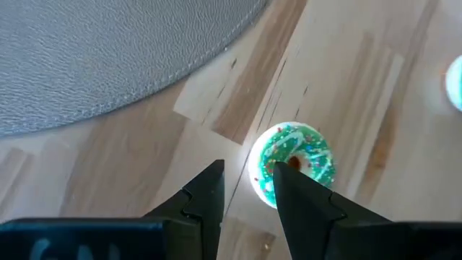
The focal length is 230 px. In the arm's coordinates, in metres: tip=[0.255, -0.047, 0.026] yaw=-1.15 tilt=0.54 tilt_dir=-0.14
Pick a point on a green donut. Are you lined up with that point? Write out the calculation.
Green donut: pixel (293, 158)
Spot straight below the gripper: (235, 170)
Gap right in the image ≈ 0.028 m
Gap up in the image ≈ 0.007 m
Image right, in the arm's axes = (cos(yaw), sin(yaw)) = (cos(-1.15), sin(-1.15)) = (0.408, -0.913)
Image up, in the arm's axes = (-sin(yaw), cos(yaw)) = (0.913, 0.408)
Move = gap right * image right + gap up * image up = 0.028 * (0.408, -0.913) + 0.007 * (0.913, 0.408) = (0.018, -0.023) m
Target = tip + move = (0.255, -0.047) + (0.018, -0.023) = (0.273, -0.070) m
Distance to move = sqrt(0.018^2 + (-0.023)^2) = 0.029 m
Lined up (within 0.02 m)? 0.029 >= 0.02, so no
